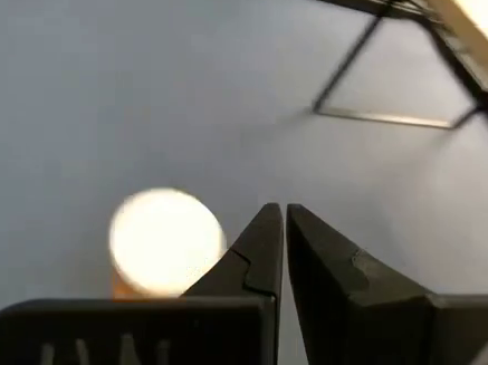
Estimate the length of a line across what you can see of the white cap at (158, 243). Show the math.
True size ≈ 4.5 cm
Endpoints: (122, 280), (200, 202)
Apparent size = √((200 − 122)² + (280 − 202)²) = 110 px
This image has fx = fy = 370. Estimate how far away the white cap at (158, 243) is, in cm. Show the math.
Distance = focal length × true size / apparent size = 370 × 4.5 / 110 = 15.1 cm
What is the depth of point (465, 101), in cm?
47.6
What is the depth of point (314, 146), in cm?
31.5
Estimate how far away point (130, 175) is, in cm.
23.5
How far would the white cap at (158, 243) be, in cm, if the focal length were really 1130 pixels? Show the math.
Distance = focal length × true size / apparent size = 1130 × 4.5 / 110 = 46.2 cm
